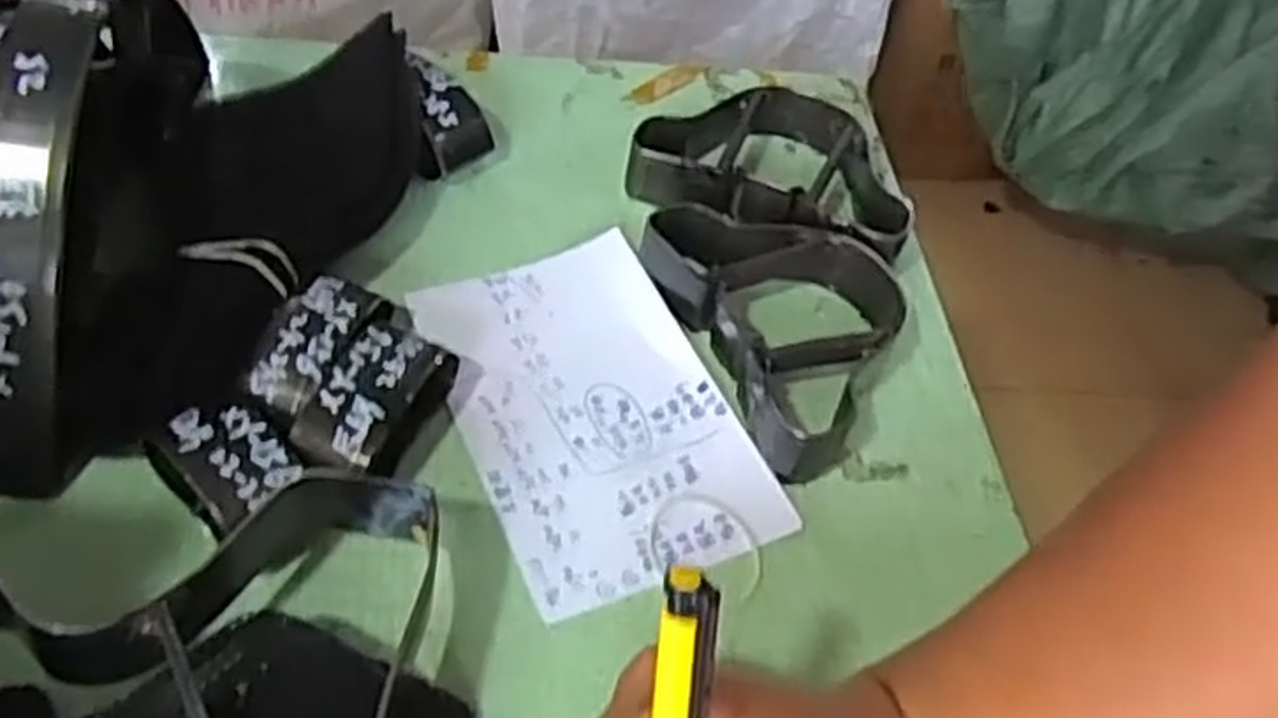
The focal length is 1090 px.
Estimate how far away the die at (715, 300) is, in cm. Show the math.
Endpoints: (663, 208), (827, 470)
Actual size ≈ 12.8 cm
Size in pixels = √((827 − 663)² + (470 − 208)²) = 309 px
Depth = focal length × actual size ÷ size in pixels = 1090 × 12.8 ÷ 309 = 45.2 cm
